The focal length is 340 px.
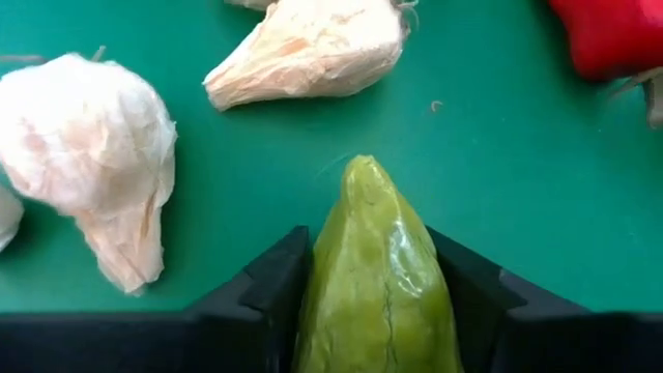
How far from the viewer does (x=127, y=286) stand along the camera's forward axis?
0.333ft

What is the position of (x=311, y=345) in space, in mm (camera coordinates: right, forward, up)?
(-4, 71, -33)

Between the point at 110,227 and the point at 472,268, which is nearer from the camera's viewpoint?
the point at 472,268

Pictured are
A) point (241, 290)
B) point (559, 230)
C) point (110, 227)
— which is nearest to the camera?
point (241, 290)

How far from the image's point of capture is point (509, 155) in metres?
0.121

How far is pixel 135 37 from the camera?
13.0 cm

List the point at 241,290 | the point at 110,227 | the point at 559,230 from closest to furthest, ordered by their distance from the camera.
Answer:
the point at 241,290 → the point at 110,227 → the point at 559,230

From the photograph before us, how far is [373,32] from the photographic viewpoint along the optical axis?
9.5 cm

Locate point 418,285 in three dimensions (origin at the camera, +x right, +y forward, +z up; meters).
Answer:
(0.019, 0.072, -0.021)

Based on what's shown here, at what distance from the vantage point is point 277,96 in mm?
112

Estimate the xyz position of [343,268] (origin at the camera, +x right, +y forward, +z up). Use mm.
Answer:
(3, 73, -18)

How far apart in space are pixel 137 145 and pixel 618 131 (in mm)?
162

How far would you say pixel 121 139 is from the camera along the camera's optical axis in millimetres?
88

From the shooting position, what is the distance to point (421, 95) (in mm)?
125

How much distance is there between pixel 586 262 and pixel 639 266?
0.058 feet

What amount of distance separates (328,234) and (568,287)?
0.285 feet

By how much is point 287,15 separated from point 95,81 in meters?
0.055

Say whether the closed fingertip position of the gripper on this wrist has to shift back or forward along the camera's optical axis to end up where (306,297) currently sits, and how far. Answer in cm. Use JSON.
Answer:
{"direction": "back", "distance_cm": 2.5}

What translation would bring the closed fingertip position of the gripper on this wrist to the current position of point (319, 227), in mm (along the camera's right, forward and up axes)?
(-14, 7, 5)

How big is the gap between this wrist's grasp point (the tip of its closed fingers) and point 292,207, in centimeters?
2.7

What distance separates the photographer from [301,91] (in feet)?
0.348

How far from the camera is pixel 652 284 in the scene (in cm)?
11.2

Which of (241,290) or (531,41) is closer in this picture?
(241,290)

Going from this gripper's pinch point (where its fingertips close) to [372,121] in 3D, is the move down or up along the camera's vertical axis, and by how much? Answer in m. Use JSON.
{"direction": "up", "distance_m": 0.043}

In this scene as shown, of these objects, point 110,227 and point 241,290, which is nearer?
point 241,290

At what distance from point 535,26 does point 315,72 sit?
0.094m

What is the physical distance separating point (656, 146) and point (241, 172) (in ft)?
0.492
